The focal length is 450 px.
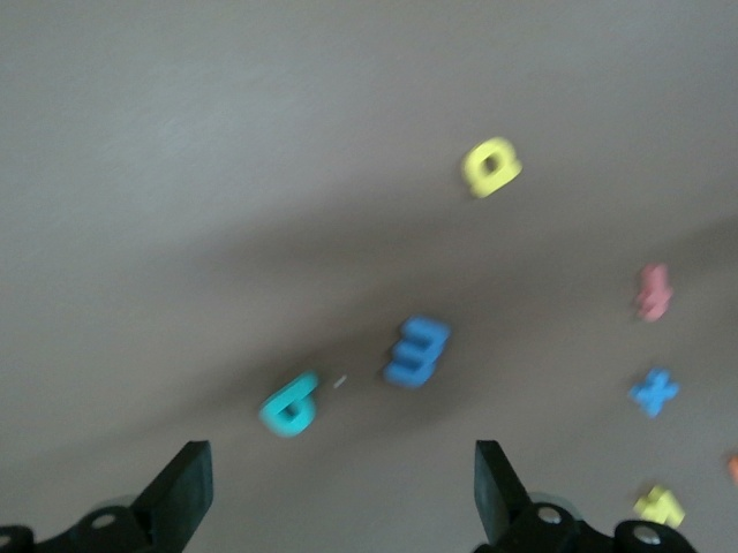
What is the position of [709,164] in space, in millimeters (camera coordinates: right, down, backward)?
(206, -72, -270)

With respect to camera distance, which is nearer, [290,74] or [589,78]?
[290,74]

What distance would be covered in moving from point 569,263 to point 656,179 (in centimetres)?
7.3

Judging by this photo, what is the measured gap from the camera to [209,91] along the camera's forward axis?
0.697ft

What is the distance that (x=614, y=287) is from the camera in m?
0.28

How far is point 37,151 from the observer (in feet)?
0.67

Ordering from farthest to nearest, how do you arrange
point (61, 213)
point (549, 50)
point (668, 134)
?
point (668, 134)
point (549, 50)
point (61, 213)

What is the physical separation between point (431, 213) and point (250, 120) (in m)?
0.10

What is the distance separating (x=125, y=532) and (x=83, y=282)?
0.16 m

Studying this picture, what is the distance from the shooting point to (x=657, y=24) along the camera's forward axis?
0.807ft

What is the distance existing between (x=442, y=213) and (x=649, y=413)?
203 mm

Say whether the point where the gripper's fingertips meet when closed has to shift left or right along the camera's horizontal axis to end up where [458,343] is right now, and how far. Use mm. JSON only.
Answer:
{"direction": "right", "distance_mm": 61}

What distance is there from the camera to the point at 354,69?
22.2cm

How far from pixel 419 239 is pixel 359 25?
0.11 meters

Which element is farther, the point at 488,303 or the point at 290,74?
the point at 488,303

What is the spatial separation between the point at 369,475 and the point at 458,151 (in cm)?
19.6

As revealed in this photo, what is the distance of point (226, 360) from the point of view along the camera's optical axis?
24.0cm

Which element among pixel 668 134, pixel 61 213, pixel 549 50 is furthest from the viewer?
pixel 668 134

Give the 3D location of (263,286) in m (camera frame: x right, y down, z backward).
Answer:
(-0.058, 0.003, -0.236)

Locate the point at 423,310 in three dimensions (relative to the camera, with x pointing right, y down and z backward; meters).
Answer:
(0.029, 0.017, -0.255)

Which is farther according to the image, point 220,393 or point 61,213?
point 220,393

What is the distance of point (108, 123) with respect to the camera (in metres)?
0.21

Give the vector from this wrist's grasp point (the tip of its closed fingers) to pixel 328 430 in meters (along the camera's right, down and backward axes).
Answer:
(-0.016, 0.024, -0.095)

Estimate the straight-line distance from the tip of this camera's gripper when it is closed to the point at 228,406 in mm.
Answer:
107

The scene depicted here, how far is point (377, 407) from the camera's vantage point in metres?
0.26

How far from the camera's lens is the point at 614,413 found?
295 millimetres

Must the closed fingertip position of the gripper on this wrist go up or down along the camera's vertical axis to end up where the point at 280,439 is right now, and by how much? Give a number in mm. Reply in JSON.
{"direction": "down", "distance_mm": 28}
